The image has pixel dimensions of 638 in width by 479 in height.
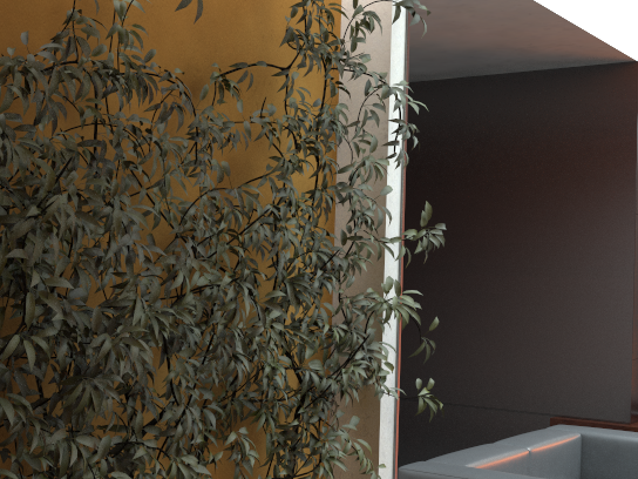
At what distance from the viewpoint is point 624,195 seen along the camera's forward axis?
6.96 metres

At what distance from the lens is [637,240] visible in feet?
22.9

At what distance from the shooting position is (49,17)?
312 centimetres

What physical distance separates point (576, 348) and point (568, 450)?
4.54 ft

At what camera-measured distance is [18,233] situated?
2.37 m

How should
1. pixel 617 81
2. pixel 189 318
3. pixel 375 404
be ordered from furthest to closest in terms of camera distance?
pixel 617 81
pixel 375 404
pixel 189 318

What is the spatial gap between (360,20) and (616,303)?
12.1ft

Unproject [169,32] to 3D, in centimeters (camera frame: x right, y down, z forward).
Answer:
(-51, -71, 356)

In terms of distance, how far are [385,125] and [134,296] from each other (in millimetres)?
1828

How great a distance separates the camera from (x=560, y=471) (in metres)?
5.73

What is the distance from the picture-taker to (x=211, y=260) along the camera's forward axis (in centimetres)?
321

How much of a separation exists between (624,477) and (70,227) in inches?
166

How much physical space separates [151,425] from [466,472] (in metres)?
1.96

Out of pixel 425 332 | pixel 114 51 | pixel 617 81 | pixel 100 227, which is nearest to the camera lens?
pixel 100 227

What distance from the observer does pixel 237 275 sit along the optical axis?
12.7 ft

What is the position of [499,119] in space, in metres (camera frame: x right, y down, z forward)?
(1.29, -0.86, 7.50)

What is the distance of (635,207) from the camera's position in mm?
6920

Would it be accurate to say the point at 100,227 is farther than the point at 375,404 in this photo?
No

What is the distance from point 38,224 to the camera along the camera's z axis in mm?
2432

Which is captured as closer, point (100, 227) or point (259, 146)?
point (100, 227)

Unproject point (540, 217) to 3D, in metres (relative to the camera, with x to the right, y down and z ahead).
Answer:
(1.54, -0.15, 7.29)

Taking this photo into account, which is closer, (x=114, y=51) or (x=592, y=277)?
(x=114, y=51)

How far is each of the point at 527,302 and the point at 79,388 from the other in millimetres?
5201
